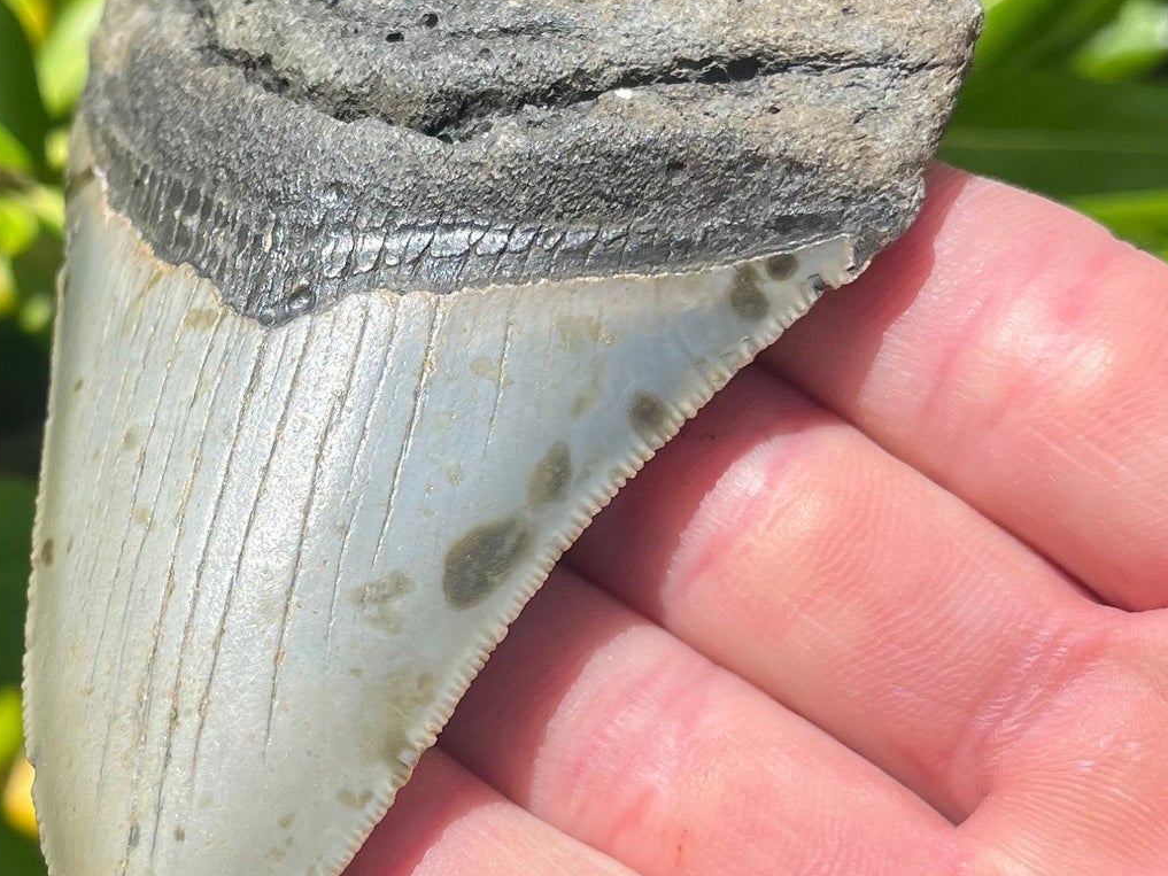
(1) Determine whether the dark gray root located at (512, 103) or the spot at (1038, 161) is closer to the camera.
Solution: dark gray root located at (512, 103)
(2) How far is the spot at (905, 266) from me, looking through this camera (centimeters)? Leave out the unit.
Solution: 19.8
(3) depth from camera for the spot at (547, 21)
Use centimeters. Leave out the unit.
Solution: 18.7
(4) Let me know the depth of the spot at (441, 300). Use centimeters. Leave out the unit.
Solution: 18.5
